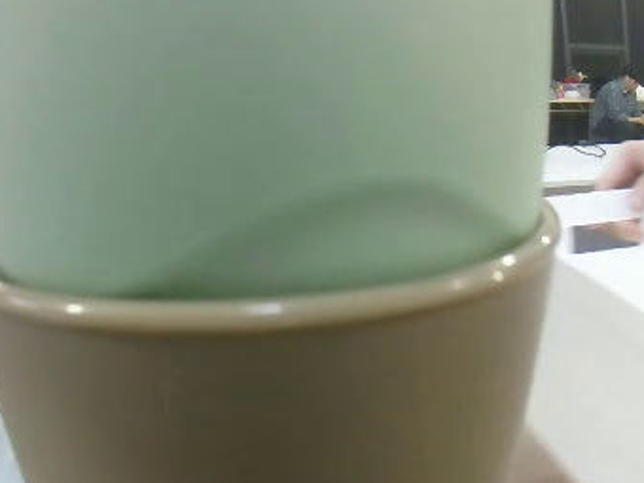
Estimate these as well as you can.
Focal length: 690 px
Q: please estimate depth for the point at column 99, row 218
A: about 2.4 inches
Q: Give the depth of the point at column 192, row 307 relative to the camera.
A: about 2.4 inches
Q: What distance separates the point at column 232, row 449 from the camera?
A: about 2.5 inches
